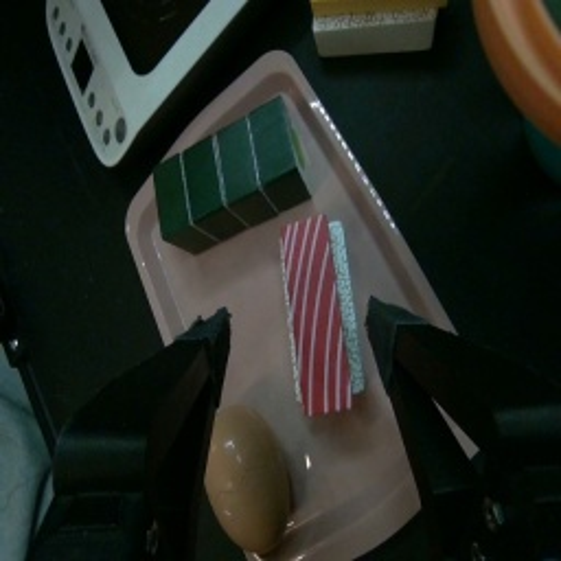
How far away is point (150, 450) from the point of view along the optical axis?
7.1cm

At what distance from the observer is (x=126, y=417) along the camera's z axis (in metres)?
0.075

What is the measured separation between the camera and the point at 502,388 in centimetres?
7.7

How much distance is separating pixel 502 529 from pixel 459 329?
0.124 m

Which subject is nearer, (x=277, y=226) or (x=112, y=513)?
(x=112, y=513)

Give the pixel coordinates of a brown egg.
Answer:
(248, 483)

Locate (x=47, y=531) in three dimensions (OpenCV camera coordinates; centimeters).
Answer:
(-4.5, 3.6, 6.6)

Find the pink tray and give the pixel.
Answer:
(384,285)

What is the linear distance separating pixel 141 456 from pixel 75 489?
15 mm

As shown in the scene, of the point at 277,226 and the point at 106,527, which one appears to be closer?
the point at 106,527

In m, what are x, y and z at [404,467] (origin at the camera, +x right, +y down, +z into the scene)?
(0.065, 0.076, 0.183)

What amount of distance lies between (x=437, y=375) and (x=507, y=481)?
2.6 centimetres

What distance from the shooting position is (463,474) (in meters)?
0.103

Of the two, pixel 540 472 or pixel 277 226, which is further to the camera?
pixel 277 226

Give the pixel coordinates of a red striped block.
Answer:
(325, 307)

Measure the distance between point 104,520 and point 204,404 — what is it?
0.052 m

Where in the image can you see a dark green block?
[231,172]

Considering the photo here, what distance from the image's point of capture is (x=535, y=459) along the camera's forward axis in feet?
0.232

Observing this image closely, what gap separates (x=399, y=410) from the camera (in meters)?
0.118

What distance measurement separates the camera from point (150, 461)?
0.071 meters

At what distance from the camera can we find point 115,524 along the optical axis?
6.6cm
